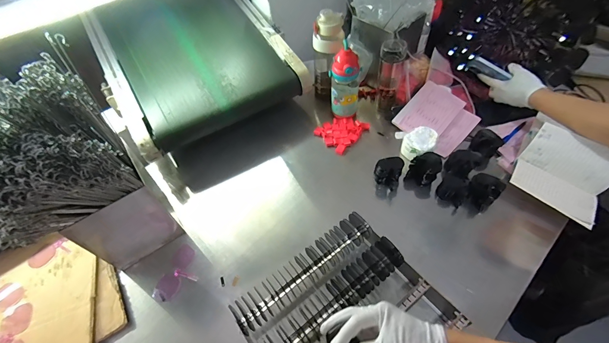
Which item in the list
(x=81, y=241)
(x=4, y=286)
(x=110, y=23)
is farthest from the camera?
(x=110, y=23)

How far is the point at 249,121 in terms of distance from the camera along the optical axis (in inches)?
38.92

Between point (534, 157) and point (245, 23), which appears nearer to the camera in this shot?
point (534, 157)

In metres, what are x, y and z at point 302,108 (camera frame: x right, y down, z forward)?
(-0.008, -0.213, 1.004)

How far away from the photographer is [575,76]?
89.6 cm

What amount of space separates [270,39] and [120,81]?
16.76 inches

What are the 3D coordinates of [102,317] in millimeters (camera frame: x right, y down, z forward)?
(-394, 283, 579)

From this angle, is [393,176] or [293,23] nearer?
[393,176]

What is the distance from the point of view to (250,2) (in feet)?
3.140

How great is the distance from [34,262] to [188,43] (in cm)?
66.0

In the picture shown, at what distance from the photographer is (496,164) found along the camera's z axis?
2.457ft

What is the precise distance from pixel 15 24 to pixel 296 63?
0.909m

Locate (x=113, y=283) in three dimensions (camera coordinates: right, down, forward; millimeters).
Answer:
(-400, 234, 624)

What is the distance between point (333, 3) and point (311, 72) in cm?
32.0

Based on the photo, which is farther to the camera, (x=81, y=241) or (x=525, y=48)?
(x=525, y=48)

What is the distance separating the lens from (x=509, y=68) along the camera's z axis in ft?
2.534

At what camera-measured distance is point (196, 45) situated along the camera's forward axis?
34.16 inches

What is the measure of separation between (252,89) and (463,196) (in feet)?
1.885

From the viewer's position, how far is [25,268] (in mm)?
638

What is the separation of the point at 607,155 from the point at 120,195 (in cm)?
102.0

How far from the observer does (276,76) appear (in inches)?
31.87

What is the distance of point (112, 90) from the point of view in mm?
770

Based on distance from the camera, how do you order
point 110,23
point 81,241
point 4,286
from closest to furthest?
point 81,241, point 4,286, point 110,23
